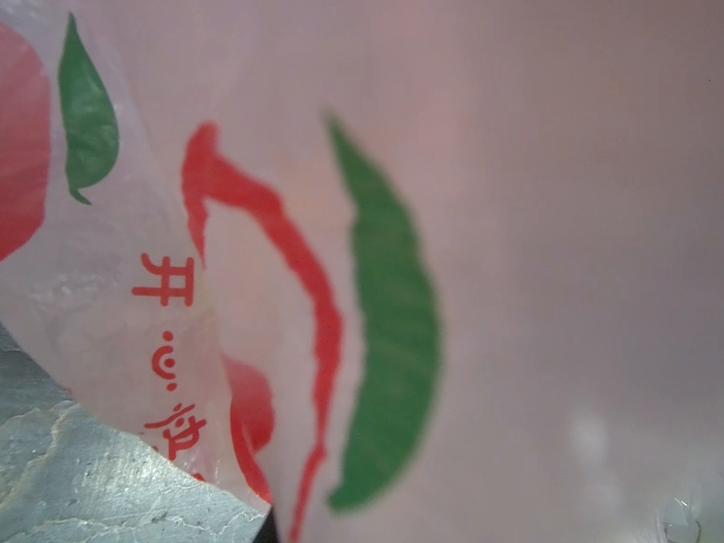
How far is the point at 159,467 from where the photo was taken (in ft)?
0.455

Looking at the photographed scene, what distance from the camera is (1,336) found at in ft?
0.348

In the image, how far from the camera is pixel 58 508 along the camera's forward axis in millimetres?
117

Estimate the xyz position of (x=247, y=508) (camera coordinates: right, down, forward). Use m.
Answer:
(-0.062, 0.118, 0.164)

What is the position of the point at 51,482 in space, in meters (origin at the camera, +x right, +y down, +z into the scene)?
(-0.126, 0.081, 0.115)

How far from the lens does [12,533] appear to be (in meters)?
0.108

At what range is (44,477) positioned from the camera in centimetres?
11.4

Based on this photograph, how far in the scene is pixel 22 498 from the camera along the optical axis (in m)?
0.110

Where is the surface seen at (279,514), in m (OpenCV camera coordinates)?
(-0.017, 0.046, 0.063)

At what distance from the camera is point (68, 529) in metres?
0.119

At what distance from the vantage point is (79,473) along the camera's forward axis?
121 mm

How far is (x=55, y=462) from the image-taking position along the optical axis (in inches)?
4.57
